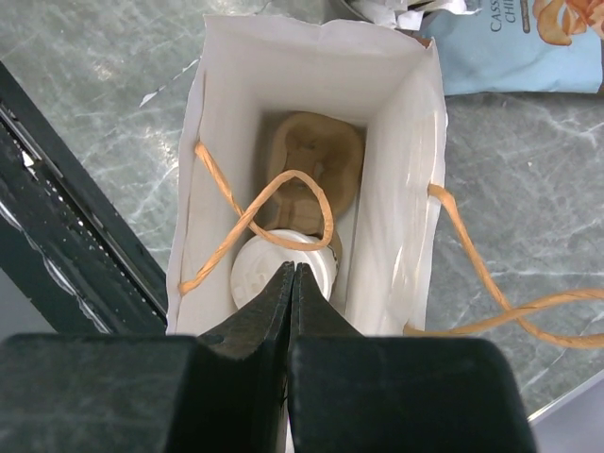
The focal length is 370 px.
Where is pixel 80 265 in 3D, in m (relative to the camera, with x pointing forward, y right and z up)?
(0.457, -0.283, -0.051)

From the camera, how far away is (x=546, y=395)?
18.19 inches

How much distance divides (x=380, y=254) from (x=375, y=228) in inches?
1.58

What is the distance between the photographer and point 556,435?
18.40 inches

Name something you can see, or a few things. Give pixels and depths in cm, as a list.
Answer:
- cardboard carrier (320, 151): 42.1 cm
- takeout coffee (257, 271): 31.5 cm

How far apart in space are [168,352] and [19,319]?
568 mm

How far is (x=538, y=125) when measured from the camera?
43.2 centimetres

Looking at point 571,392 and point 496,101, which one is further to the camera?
point 571,392

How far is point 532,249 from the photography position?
446mm

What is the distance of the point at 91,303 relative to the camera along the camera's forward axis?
0.460 metres

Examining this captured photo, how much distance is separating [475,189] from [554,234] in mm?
112

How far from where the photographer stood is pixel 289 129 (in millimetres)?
375

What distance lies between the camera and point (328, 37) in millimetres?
180

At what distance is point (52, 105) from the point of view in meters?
0.442

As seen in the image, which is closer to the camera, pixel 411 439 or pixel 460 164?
pixel 411 439

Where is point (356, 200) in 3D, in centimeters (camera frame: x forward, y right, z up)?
(43.8, 5.6, 2.8)

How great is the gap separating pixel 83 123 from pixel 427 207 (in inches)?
17.06

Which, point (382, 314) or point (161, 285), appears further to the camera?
point (161, 285)
